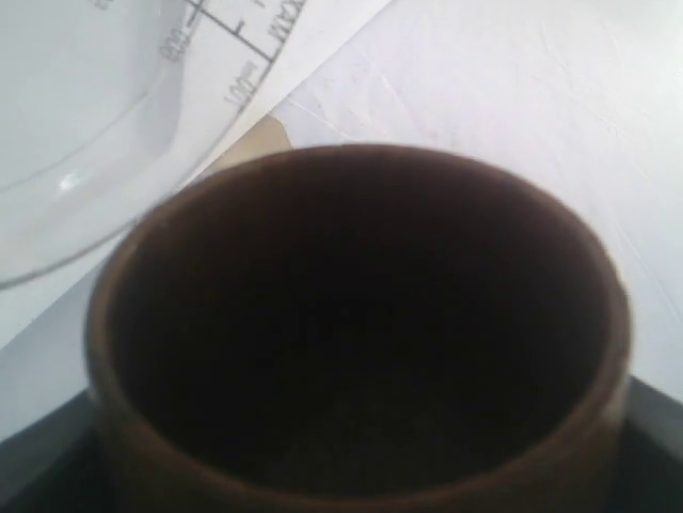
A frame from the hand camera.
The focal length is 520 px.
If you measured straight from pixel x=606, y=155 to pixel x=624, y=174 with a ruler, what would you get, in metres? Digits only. 0.037
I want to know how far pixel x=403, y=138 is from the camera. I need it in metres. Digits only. 0.741
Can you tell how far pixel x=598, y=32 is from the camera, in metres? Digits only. 0.844
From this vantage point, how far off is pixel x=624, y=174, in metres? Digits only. 0.709
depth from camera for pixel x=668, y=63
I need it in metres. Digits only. 0.810
